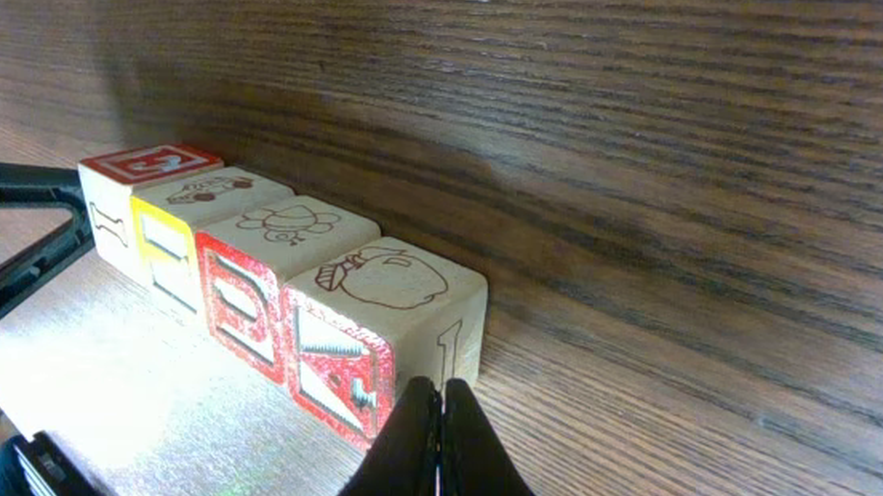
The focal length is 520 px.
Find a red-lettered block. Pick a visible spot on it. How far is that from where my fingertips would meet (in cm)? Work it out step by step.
Where the fingertips would meet: pixel (434, 403), depth ≈ 9.5 cm
Red-lettered block: pixel (259, 247), depth ≈ 11.1 cm
Forward = object depth - fingertip depth = 11.1 - 9.5 = 1.6 cm
Right of the fingertips ≈ -3.7 cm
Down from the fingertips ≈ -2.7 cm
Total distance = √(forward² + right² + down²) = √(1.6² + (-3.7)² + (-2.7)²) = 4.9 cm
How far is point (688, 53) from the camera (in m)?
0.077
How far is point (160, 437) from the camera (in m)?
0.273
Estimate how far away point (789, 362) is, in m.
0.081
